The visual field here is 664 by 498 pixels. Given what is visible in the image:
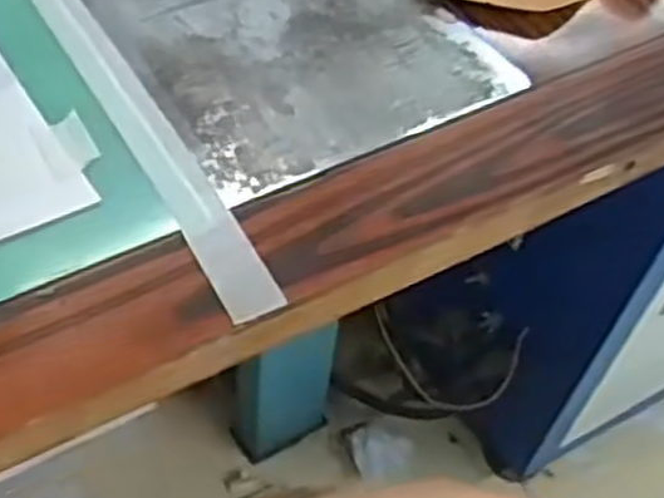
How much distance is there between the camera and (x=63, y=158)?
16.70 inches

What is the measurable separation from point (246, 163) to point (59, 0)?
14.8 cm

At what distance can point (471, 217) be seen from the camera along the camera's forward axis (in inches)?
17.35

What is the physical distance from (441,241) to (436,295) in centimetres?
58.7

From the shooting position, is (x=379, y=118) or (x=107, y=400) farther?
(x=379, y=118)

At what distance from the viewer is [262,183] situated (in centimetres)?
43.1

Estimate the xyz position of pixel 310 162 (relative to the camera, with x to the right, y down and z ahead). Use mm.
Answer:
(-11, -40, 442)

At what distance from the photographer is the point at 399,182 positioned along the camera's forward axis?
442mm

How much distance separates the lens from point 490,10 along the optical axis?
0.523 metres

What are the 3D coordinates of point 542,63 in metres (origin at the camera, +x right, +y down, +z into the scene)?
(0.106, -0.096, 0.509)

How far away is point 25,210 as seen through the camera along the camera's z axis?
0.407 m

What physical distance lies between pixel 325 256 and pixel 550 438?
2.446 ft

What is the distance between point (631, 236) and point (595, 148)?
1.275 feet

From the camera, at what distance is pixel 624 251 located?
865 millimetres

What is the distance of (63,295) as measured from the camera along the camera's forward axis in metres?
0.379

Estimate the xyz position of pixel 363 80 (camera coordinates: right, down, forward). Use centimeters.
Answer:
(1.4, -8.4, 47.8)

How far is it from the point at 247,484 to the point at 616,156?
78.6cm

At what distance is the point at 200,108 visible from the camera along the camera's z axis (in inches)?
18.01

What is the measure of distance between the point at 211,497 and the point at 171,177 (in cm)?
78.3

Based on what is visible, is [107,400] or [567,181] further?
[567,181]
